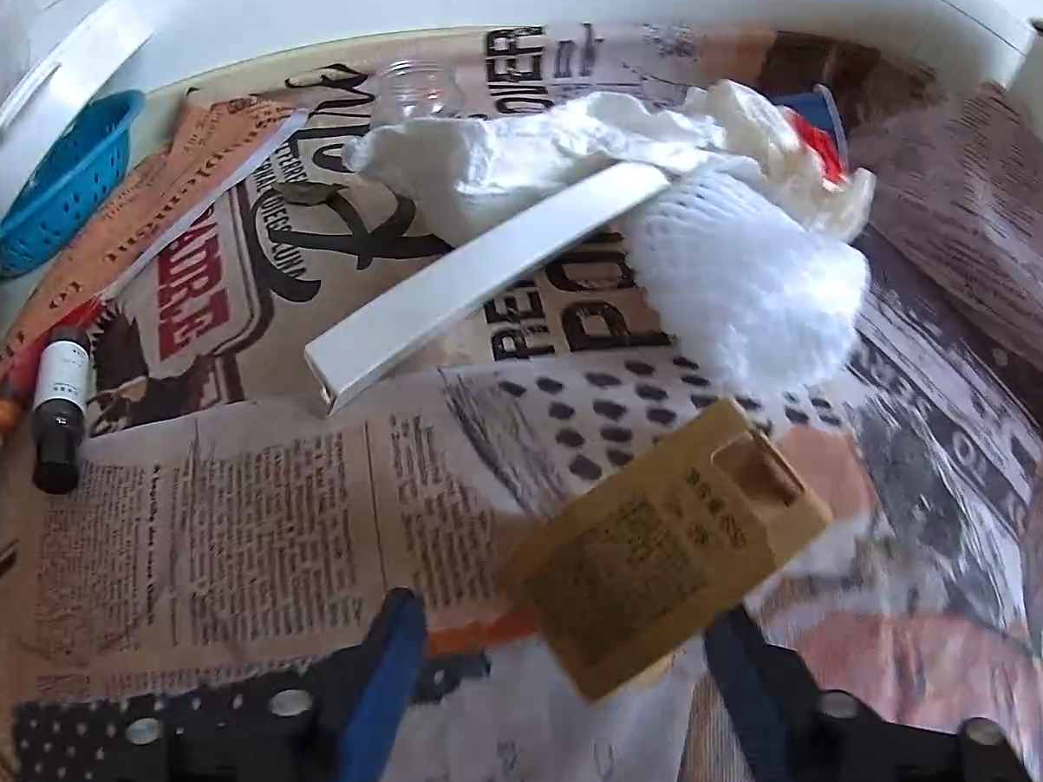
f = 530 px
Query: How wide do my fingers need to spread to hold the flattened cardboard box (cm)?
Result: 3.6 centimetres
Query: I'm curious how long the flattened cardboard box is. [cm]
Result: 6.4 centimetres
Query: Is the newspaper-covered worktop nearer to the camera than the flattened cardboard box, or the other way round?
Result: The flattened cardboard box
Query: How far do you reckon the flattened cardboard box @ (671, 544) is from the newspaper-covered worktop @ (216, 513) (cm)?
Result: 13.8 centimetres
